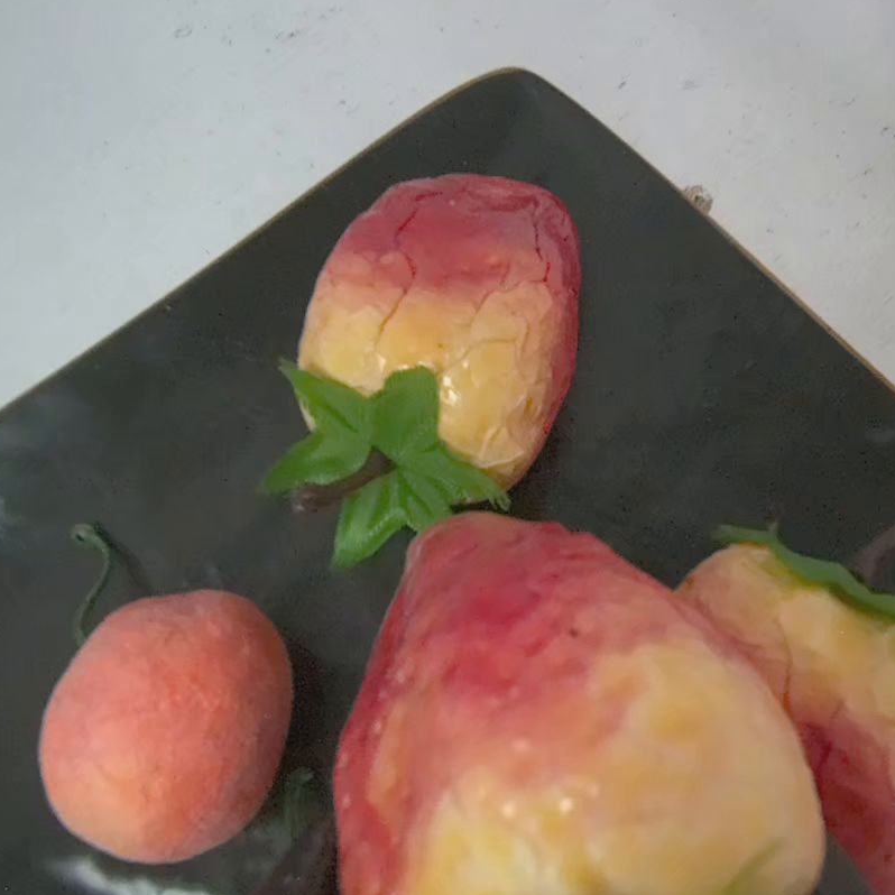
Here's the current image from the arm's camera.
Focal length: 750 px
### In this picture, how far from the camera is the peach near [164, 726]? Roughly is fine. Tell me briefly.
I'd say 12 cm.

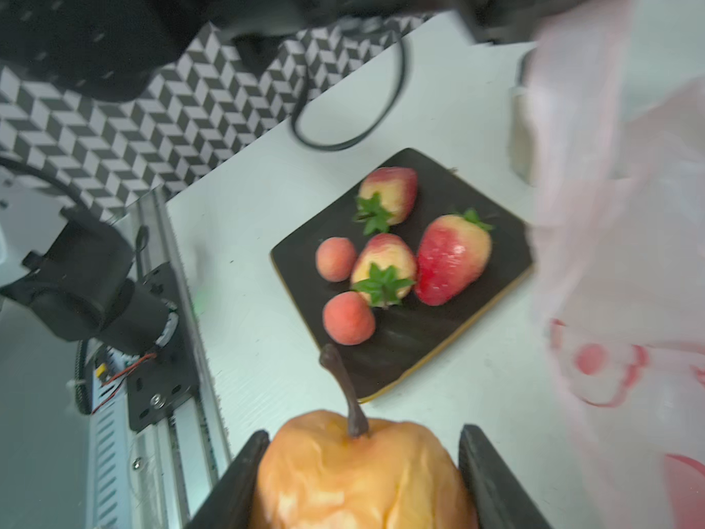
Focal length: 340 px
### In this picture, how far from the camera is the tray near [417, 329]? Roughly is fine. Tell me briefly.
I'd say 28 cm.

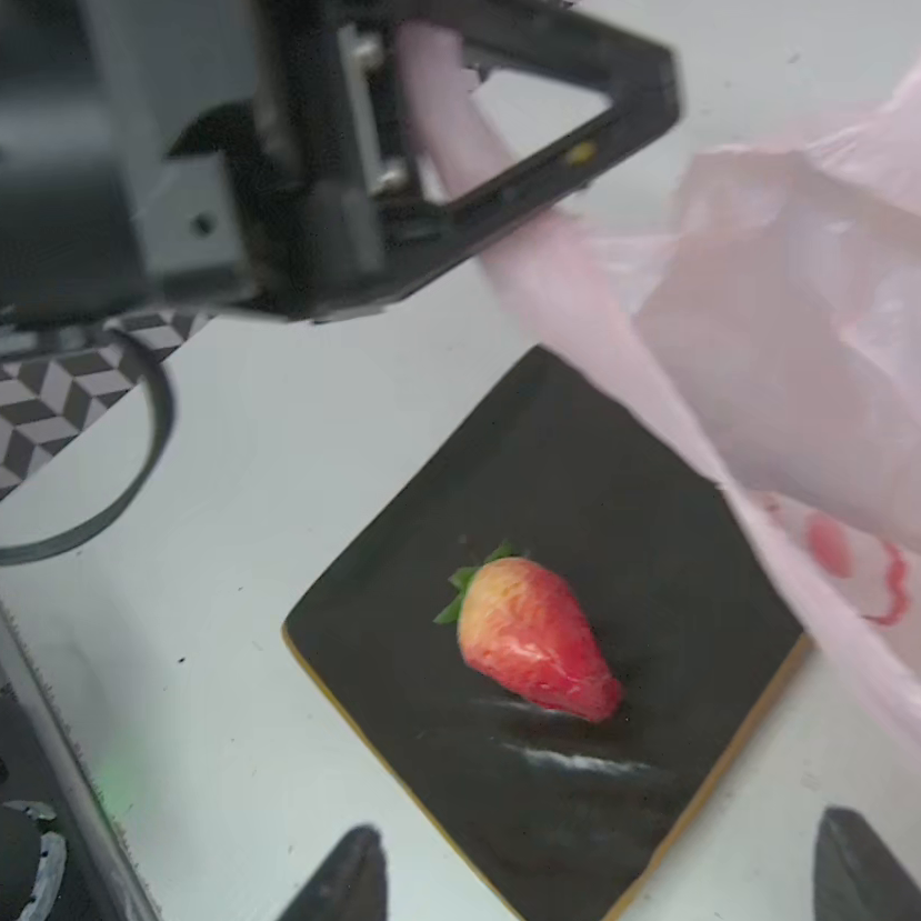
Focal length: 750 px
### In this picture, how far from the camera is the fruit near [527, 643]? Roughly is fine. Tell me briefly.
I'd say 27 cm.

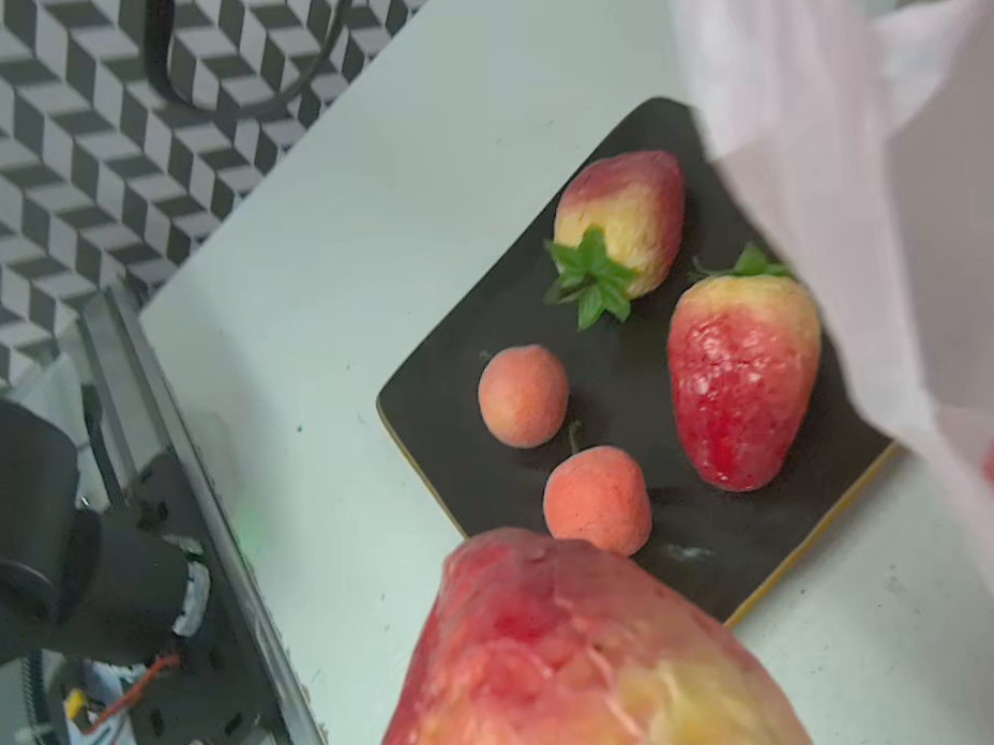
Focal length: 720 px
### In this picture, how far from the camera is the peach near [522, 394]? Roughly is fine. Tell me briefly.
I'd say 30 cm.

